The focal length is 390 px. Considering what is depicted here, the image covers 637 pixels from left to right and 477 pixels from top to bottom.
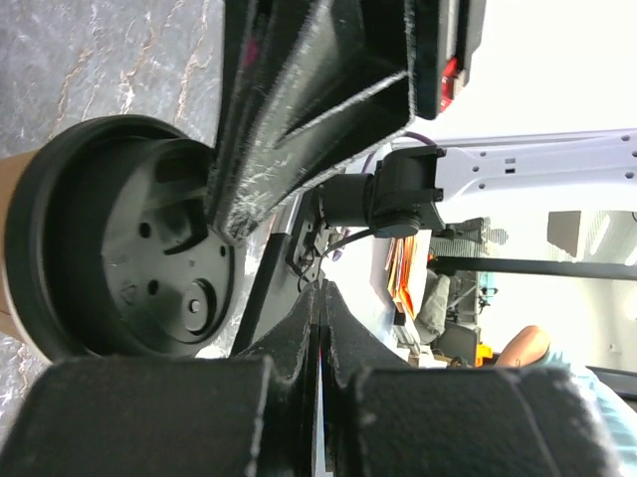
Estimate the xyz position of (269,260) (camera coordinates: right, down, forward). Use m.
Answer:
(-0.055, 0.021, 0.390)

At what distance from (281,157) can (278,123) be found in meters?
0.01

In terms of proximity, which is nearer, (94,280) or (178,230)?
(94,280)

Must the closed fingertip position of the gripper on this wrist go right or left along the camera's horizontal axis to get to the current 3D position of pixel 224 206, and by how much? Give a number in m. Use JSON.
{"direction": "left", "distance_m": 0.029}

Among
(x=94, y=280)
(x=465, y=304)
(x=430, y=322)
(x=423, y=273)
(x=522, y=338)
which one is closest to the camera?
(x=94, y=280)

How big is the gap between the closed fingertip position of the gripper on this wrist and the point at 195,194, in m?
0.06

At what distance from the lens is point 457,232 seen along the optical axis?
14.493ft

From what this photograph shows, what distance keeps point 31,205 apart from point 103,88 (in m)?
0.15

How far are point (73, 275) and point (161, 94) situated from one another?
18.9 centimetres

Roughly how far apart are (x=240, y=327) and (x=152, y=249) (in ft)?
0.79

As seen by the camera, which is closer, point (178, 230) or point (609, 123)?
point (178, 230)

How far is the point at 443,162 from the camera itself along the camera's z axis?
382 millimetres

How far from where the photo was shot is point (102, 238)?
0.318 ft

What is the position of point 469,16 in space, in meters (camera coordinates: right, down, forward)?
(0.043, -0.066, 0.114)

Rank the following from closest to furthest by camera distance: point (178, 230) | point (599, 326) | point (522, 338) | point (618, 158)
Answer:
point (178, 230)
point (618, 158)
point (522, 338)
point (599, 326)

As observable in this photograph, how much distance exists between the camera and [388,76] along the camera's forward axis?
12.4 cm

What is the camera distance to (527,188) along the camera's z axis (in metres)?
0.34

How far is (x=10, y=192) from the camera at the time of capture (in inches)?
3.81

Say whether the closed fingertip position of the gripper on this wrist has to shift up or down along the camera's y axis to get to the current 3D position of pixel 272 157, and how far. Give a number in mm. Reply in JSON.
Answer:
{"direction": "up", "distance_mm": 44}

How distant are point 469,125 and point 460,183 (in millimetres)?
408

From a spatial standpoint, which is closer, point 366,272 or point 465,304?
point 366,272

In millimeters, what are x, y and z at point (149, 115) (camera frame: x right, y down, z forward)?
(-109, -78, 242)

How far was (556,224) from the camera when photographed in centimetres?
102.4

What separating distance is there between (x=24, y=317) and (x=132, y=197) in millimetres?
39

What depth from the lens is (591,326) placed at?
15.089 feet

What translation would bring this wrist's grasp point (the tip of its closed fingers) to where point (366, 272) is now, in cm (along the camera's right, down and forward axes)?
(7.4, 3.8, 52.2)

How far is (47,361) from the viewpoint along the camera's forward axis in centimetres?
10.2
